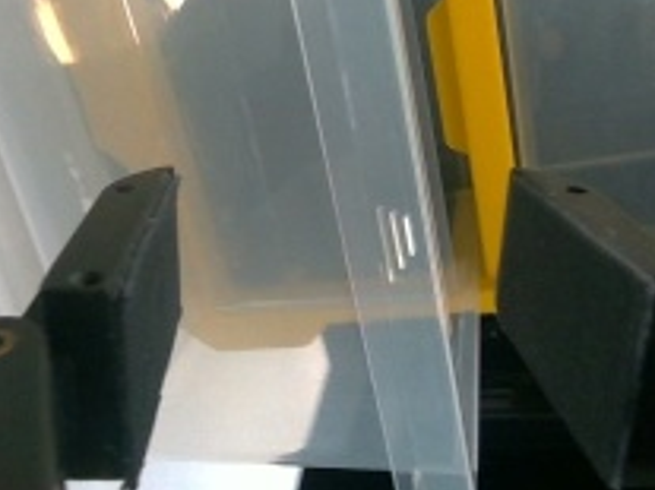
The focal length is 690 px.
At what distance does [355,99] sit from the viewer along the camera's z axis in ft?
0.318

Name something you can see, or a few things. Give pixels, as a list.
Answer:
- small transparent drawer [242,115]

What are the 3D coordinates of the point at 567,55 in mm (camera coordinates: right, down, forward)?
(64, -51, 185)

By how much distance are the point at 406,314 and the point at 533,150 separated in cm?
10.6

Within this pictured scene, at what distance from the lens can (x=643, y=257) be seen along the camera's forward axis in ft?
0.264

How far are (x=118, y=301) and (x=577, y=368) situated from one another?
56 millimetres

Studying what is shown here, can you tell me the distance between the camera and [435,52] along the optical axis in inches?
7.20

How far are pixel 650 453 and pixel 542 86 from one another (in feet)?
0.425

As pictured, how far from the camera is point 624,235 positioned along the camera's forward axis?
85mm

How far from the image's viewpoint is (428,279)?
10.9 centimetres

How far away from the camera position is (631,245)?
83 millimetres

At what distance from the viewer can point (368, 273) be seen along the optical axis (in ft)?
0.359

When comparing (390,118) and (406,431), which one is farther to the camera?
(406,431)

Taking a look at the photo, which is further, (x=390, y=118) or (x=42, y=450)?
(x=390, y=118)

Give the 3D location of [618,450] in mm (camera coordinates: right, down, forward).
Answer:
(32, 23, 81)

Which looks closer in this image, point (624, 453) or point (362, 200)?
point (624, 453)

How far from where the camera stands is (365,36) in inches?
3.67

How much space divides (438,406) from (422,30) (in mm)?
103
